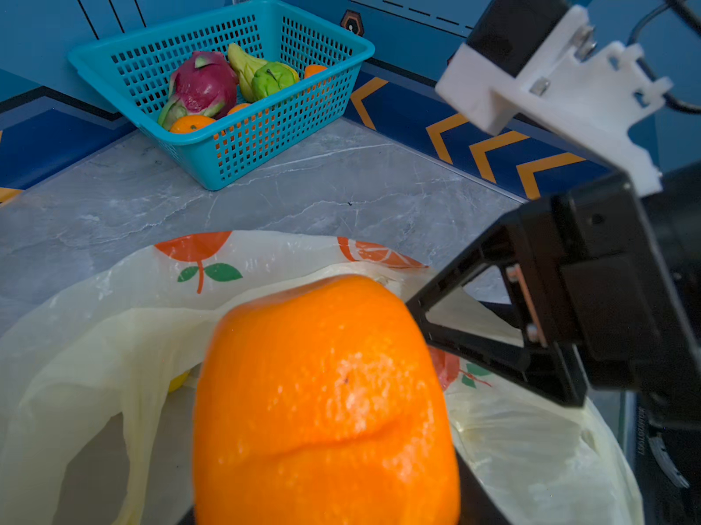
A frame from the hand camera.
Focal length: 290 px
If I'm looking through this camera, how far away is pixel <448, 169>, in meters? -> The range from the camera to pixel <448, 169> is 0.478 m.
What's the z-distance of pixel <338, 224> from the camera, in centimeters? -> Pixel <338, 224> is at a depth of 39.4 cm.
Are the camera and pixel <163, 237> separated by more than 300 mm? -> Yep
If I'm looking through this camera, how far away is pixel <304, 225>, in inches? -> From where the picture was taken, pixel <304, 225> is about 15.2 in away.
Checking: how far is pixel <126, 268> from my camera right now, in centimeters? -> Pixel <126, 268> is at a depth of 14.0 cm.
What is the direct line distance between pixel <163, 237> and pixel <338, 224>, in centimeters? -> As the crow flies, pixel <163, 237> to pixel <338, 224> is 21.7 cm.
